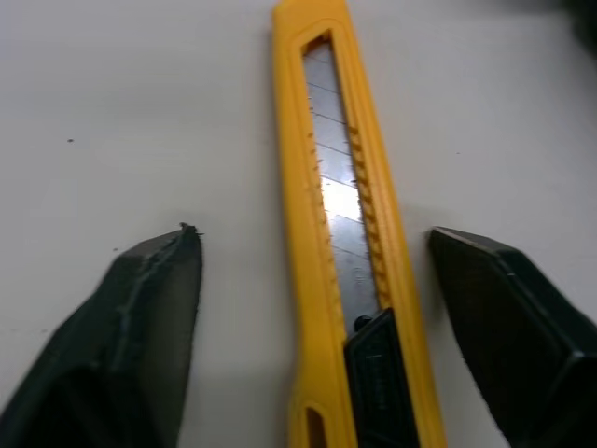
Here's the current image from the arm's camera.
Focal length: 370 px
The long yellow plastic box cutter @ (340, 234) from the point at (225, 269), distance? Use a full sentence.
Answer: As the crow flies, the long yellow plastic box cutter @ (340, 234) to the point at (225, 269) is 3.4 cm.
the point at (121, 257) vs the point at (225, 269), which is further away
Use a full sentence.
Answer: For the point at (121, 257) versus the point at (225, 269), the deeper object is the point at (225, 269).
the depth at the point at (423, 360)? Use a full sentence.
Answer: The distance from the camera to the point at (423, 360) is 8.2 cm.
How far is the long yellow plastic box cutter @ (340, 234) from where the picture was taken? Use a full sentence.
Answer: The long yellow plastic box cutter @ (340, 234) appears at a camera distance of 9.4 cm.
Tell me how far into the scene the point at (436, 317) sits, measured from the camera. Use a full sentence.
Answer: The point at (436, 317) is at a depth of 9.7 cm.
